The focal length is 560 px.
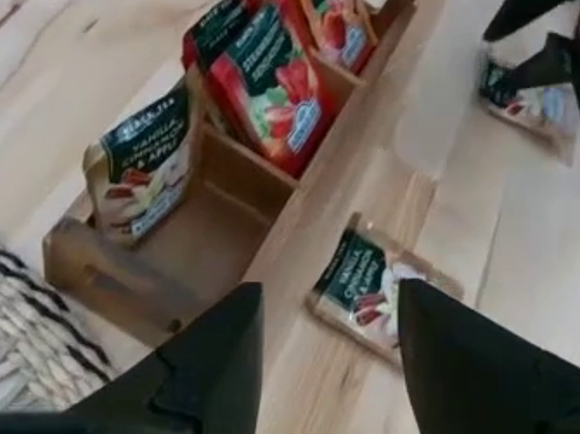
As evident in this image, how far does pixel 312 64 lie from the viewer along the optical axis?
0.288 metres

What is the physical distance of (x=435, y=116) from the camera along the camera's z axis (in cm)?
37.2

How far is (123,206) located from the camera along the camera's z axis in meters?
0.218

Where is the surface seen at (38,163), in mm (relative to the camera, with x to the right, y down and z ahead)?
(-120, -26, 266)

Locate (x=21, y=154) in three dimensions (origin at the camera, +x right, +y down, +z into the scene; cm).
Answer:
(-12.8, -3.0, 26.5)

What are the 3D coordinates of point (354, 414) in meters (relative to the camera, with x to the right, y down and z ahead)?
(0.030, 0.093, 0.265)

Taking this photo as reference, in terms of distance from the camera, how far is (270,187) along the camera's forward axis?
25.8 cm

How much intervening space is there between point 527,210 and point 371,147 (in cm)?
11.3

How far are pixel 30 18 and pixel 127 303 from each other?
181mm

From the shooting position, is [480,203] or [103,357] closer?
[103,357]

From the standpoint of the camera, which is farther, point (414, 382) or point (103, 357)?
point (103, 357)

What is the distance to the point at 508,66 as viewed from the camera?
42.5cm

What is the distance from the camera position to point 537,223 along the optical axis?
14.21 inches

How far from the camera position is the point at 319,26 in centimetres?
29.8

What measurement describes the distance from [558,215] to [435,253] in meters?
0.108

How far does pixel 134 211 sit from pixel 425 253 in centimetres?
17.0

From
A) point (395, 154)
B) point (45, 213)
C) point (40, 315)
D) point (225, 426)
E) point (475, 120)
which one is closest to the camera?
point (225, 426)

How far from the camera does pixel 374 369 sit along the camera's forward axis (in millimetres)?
278

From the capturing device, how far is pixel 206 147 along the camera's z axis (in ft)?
0.834

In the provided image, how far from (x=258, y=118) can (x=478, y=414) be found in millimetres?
200

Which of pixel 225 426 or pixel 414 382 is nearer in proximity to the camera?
pixel 225 426

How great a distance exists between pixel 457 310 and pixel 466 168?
288 millimetres

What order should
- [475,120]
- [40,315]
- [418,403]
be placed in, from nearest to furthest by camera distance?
[418,403], [40,315], [475,120]
